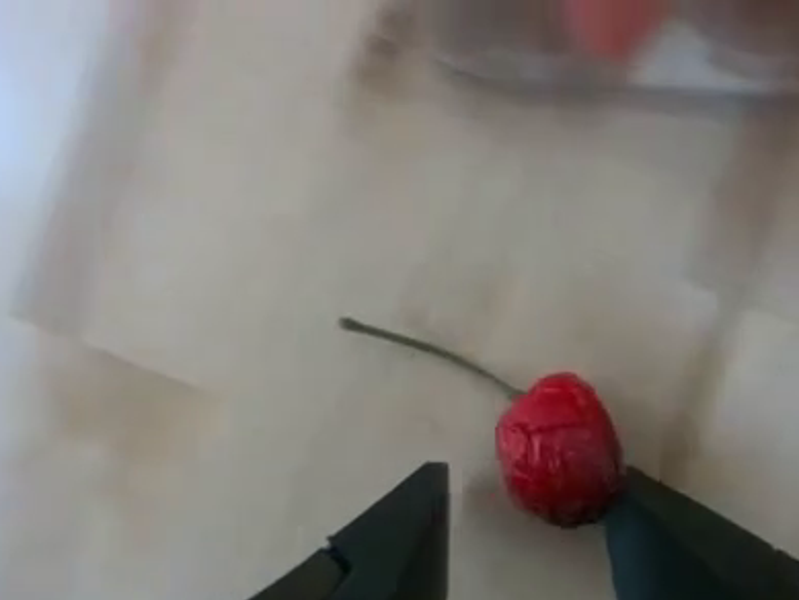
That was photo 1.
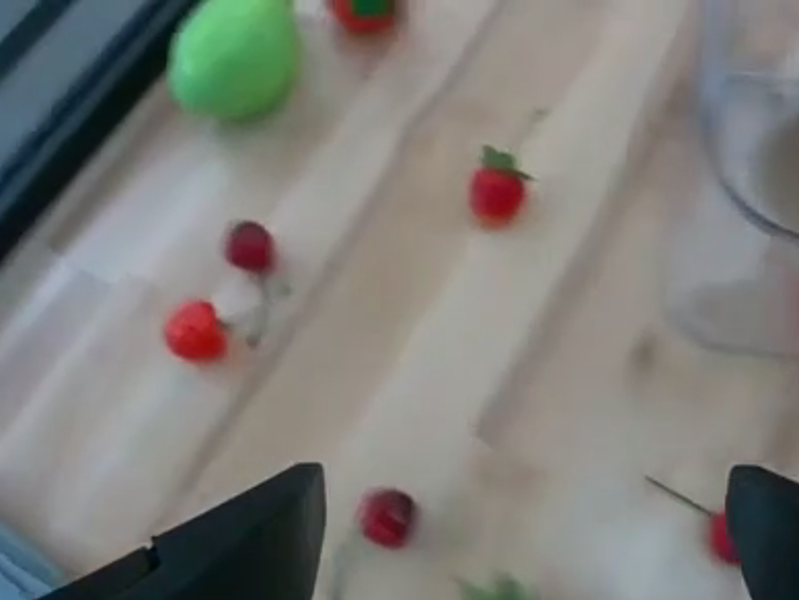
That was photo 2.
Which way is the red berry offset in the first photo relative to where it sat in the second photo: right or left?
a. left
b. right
b
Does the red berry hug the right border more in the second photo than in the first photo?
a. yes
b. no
b
